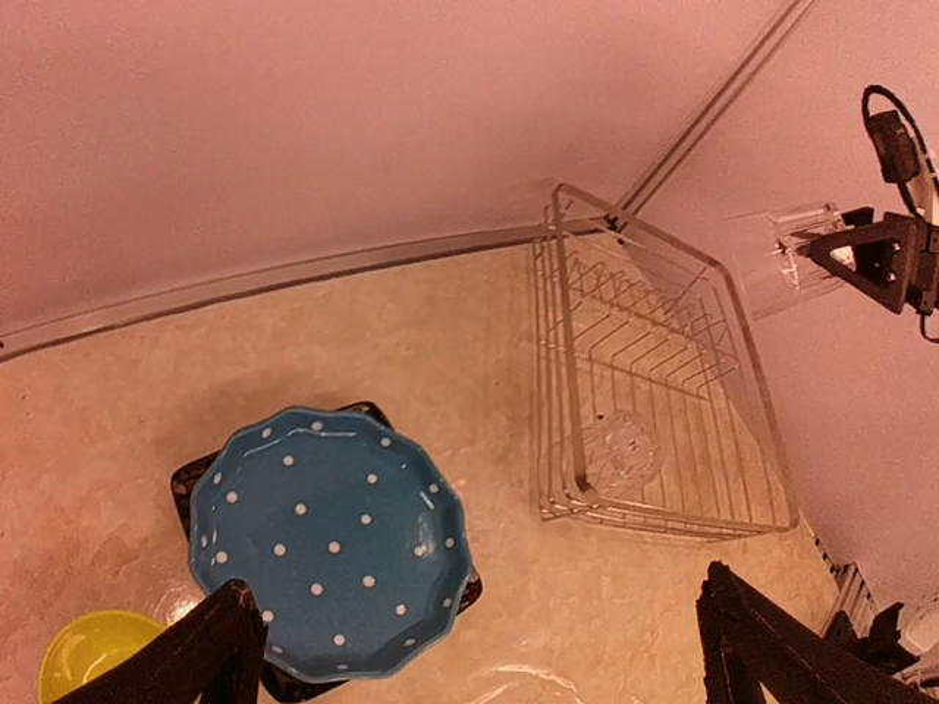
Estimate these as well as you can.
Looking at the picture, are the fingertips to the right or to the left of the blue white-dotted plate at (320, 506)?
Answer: Right.
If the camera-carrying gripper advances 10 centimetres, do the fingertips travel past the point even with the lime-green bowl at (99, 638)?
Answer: Yep.
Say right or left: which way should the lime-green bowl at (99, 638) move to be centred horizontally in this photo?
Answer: Right.
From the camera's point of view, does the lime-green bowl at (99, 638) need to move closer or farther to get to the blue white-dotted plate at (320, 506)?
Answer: Farther.
